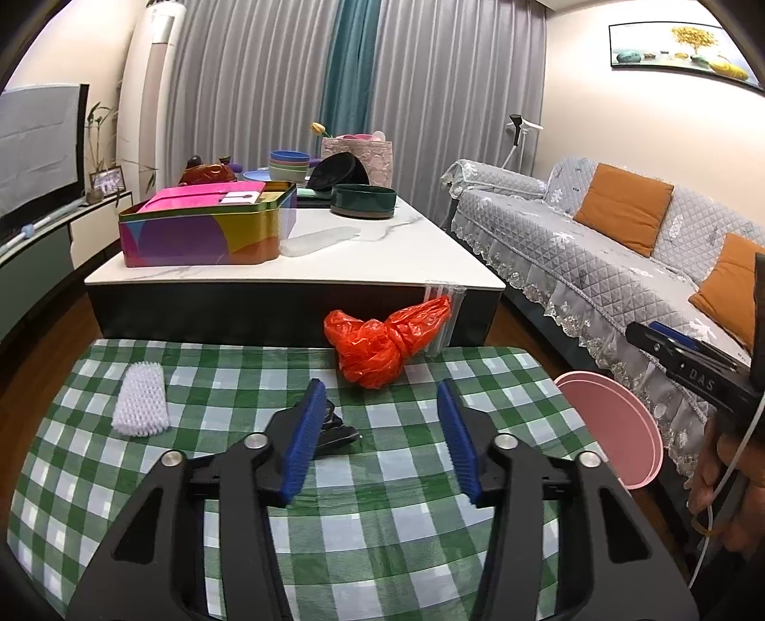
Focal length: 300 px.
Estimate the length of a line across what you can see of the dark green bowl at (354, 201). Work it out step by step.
True span ~ 13.8 cm
Edges: (330, 198), (395, 204)
Apparent span = sqrt((395 - 330)**2 + (204 - 198)**2) = 65 px
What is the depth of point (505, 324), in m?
1.107
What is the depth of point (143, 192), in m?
1.203
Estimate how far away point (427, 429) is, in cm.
28.1
